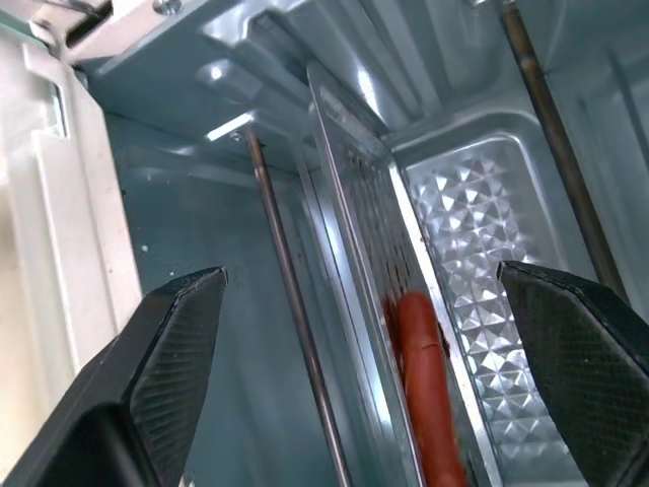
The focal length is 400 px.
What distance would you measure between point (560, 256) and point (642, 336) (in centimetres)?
25.3

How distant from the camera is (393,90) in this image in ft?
0.81

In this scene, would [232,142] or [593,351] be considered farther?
[232,142]

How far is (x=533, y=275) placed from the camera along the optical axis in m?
0.09

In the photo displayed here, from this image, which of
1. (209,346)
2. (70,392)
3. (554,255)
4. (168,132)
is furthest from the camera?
(554,255)

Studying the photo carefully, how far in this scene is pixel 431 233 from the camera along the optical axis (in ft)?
1.06

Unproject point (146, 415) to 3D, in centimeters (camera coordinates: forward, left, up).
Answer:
(6.2, 2.7, -2.7)

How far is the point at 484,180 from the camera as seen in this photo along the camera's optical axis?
12.12 inches

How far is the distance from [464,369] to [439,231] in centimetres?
10.8

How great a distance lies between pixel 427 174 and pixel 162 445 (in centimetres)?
29.7

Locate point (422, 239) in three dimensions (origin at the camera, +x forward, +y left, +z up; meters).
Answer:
(0.321, -0.083, 0.003)

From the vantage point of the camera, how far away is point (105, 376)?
2.38 inches

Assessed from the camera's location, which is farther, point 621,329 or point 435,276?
point 435,276

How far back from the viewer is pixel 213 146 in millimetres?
243

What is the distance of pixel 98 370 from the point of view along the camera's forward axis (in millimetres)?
62

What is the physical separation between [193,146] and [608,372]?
0.22m

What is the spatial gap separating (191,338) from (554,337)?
7.2 cm

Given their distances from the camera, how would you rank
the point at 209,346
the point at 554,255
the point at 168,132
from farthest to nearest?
1. the point at 554,255
2. the point at 168,132
3. the point at 209,346

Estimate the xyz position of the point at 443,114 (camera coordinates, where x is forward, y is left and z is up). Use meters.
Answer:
(0.298, -0.093, 0.096)

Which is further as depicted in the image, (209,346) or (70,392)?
(209,346)

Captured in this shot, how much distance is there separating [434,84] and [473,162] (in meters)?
0.08

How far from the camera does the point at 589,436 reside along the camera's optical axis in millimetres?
70

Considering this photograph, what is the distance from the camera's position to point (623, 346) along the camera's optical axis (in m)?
0.06
